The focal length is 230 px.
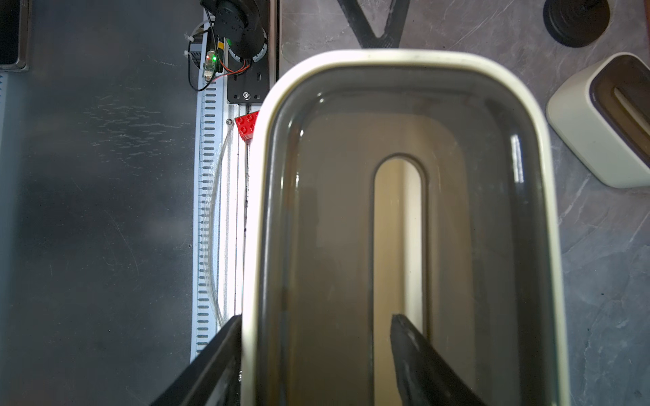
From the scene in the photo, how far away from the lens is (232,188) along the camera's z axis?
395mm

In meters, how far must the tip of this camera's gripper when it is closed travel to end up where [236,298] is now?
0.336

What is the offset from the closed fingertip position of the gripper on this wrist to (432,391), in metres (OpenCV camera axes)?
(0.034, 0.003, -0.027)

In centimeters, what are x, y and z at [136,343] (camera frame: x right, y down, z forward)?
(-29.7, 22.2, 37.2)

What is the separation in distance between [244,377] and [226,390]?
0.51 inches

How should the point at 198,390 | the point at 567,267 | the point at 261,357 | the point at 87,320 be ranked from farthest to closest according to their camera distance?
the point at 567,267 → the point at 87,320 → the point at 261,357 → the point at 198,390

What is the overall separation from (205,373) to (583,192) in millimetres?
628

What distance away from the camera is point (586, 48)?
0.434m

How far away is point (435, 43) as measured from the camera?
42.6 centimetres

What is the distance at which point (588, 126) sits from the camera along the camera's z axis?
0.370m

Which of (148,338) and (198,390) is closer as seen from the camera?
(198,390)

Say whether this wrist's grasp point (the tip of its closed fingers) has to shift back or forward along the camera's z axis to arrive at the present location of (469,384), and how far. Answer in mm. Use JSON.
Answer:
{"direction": "forward", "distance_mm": 29}

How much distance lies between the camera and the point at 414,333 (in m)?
0.082

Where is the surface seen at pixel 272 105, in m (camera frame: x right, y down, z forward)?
(-0.020, -0.037, 0.098)

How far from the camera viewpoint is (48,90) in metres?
0.394

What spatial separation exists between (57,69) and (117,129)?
146 mm

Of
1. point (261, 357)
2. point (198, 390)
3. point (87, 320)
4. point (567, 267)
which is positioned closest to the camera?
point (198, 390)

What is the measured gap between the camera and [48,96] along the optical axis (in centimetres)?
39.3

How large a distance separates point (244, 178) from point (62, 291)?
0.342 m

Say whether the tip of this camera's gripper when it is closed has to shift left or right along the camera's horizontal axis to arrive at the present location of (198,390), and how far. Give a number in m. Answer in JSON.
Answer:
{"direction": "left", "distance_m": 0.033}

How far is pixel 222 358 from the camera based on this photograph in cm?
7.3

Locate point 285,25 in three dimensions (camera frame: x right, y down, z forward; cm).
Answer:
(-5.9, -29.5, 41.8)

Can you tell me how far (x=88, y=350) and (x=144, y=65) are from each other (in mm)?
456

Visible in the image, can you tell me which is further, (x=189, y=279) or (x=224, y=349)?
(x=189, y=279)

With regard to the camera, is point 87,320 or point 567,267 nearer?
point 87,320

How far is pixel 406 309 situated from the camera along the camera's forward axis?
0.458ft

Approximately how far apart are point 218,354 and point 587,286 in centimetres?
62.0
